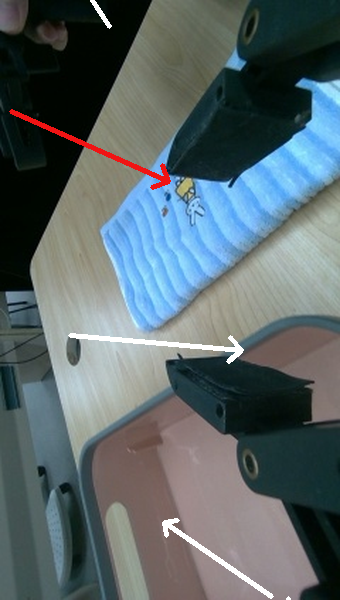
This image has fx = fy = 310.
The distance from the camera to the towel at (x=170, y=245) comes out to 295 mm.
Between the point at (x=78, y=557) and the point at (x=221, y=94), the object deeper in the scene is the point at (x=78, y=557).
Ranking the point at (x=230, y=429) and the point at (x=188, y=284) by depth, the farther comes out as the point at (x=188, y=284).
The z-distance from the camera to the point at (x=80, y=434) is 454 mm.
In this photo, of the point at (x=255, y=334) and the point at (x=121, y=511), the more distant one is the point at (x=121, y=511).
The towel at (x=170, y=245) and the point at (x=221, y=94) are 228 mm apart.
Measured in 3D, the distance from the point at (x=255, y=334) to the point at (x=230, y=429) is 87 mm.
